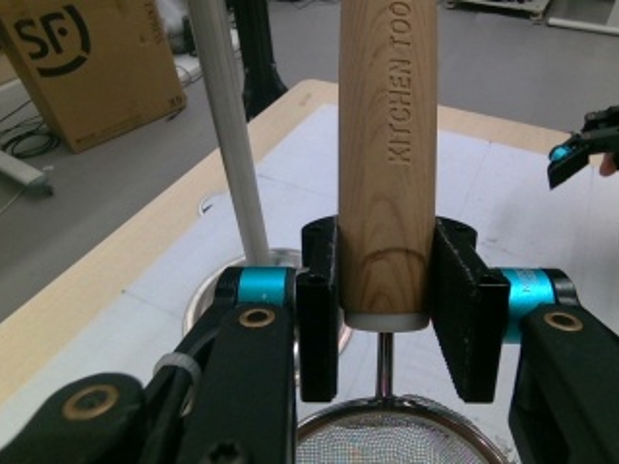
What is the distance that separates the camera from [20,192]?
160.3 centimetres

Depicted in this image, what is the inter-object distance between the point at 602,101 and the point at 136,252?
2217 mm

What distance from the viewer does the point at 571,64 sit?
2182 millimetres

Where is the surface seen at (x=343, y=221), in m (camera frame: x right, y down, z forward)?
(0.009, -0.003, 0.104)

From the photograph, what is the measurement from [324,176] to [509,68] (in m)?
2.129

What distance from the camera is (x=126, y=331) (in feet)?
1.213

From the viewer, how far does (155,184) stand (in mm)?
1596

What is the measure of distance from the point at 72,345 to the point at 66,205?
135.1cm

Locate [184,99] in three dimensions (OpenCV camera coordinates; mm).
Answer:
(-574, -616, 2001)

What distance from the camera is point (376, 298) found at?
3.86 inches

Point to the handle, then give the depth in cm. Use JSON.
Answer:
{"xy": [385, 145], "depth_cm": 9.4}

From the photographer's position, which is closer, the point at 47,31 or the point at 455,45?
the point at 47,31

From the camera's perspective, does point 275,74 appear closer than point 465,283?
No

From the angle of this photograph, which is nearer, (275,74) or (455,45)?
(275,74)

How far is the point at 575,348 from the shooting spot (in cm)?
6.0

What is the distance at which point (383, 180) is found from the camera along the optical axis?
0.095 metres

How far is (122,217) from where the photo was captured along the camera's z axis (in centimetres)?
147.1

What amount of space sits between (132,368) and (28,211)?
4.755ft

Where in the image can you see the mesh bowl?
(389,439)
